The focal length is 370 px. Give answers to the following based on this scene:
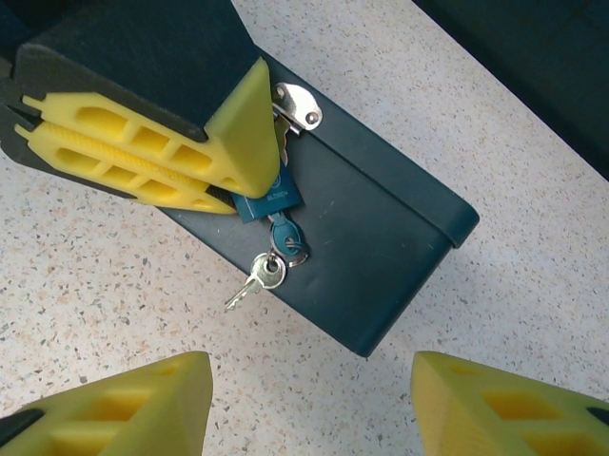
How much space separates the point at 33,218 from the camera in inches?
8.99

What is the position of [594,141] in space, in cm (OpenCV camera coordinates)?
(35.0, -11.1, 44.8)

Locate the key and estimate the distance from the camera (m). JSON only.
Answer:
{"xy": [255, 282], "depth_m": 0.140}

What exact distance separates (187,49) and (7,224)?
205mm

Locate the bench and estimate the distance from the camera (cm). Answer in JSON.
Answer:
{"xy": [95, 275], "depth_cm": 22.6}

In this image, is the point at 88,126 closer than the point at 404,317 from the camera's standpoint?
Yes

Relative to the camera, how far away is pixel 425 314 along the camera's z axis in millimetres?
287

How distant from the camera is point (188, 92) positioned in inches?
3.45

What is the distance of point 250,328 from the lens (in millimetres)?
242

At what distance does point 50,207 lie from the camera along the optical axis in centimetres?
23.4

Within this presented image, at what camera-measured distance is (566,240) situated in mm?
372

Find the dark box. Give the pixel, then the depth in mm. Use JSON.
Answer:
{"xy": [381, 237], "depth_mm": 142}

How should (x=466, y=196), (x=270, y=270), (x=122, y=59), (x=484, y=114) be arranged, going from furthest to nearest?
(x=484, y=114) > (x=466, y=196) > (x=270, y=270) > (x=122, y=59)

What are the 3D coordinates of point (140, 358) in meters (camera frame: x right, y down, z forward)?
(-0.097, 0.074, 0.216)

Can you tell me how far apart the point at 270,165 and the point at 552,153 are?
16.94 inches

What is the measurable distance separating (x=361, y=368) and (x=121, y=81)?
230 mm

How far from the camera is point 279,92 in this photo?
13.9cm

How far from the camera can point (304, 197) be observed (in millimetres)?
142

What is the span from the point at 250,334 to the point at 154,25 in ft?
0.634

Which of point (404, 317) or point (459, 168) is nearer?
point (404, 317)

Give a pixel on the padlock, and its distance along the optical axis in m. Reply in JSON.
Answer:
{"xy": [273, 195], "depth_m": 0.129}
